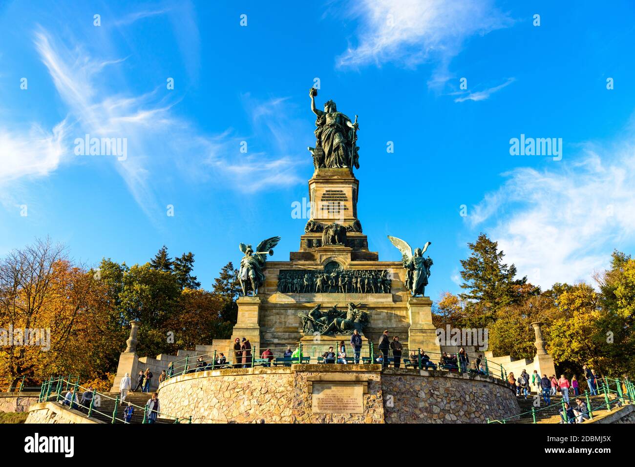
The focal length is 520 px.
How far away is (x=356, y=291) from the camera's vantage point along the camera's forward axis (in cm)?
2817

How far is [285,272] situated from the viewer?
29078mm

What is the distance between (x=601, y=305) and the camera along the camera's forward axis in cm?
3709

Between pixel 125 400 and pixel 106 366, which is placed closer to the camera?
pixel 125 400

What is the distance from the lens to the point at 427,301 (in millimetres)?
27500

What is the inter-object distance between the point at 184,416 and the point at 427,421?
942 centimetres

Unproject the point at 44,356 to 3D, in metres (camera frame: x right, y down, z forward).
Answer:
(-15.25, 6.88, 28.80)

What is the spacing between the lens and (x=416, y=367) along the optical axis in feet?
65.1

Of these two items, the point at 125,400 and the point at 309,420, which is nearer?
the point at 309,420

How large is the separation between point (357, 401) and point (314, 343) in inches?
300

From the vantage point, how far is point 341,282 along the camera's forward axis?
28.2m

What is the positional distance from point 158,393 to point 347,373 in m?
10.2

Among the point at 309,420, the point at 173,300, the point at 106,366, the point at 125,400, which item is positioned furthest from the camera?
the point at 173,300

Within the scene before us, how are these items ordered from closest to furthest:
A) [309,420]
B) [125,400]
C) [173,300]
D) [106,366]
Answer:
[309,420] < [125,400] < [106,366] < [173,300]

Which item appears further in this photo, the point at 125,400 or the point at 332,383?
the point at 125,400

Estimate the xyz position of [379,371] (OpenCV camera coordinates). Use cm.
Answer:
(224, 496, 1848)

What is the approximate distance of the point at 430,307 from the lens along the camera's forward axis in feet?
90.8

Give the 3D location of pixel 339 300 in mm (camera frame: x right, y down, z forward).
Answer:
(1174, 3614, 27812)

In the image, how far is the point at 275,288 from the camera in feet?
94.4

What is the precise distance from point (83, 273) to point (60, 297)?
579cm

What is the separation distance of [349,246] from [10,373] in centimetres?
1988

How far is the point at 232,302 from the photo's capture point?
169 ft

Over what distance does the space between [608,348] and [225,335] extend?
29.3m
